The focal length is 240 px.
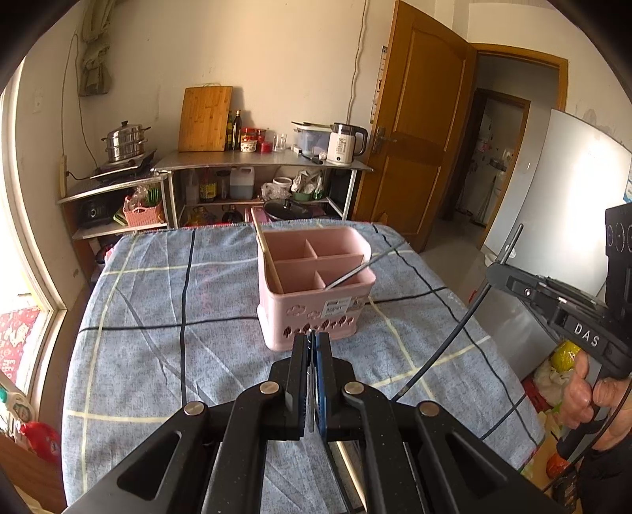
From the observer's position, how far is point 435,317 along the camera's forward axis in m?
0.429

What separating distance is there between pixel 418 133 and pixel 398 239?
45.50 inches

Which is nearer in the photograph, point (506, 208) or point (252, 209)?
point (252, 209)

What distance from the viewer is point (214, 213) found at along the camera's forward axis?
1.558 meters

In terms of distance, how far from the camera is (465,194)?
2885mm

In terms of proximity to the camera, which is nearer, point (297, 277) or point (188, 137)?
point (297, 277)

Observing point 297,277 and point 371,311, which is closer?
point 297,277

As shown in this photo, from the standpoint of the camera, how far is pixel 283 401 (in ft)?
0.257

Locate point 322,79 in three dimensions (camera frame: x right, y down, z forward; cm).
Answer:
(6.3, -132.3, 122.8)

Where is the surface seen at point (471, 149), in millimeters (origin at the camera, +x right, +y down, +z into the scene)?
(2109, -1690, 2388)

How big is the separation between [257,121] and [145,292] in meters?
1.408

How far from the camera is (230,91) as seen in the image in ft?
3.585

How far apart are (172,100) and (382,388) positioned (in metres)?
1.753

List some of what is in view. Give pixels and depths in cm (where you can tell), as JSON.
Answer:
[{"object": "kettle", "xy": [346, 144], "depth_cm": 116.2}, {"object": "door", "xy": [419, 119], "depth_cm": 123.0}, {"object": "blue-grey cloth", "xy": [158, 316], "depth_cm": 33.8}, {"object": "pink caddy", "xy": [316, 285]}]

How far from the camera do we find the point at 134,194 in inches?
39.75

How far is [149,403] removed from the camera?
9.05 inches

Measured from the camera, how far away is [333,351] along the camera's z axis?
1.151ft

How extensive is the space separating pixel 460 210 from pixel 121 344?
3.836m
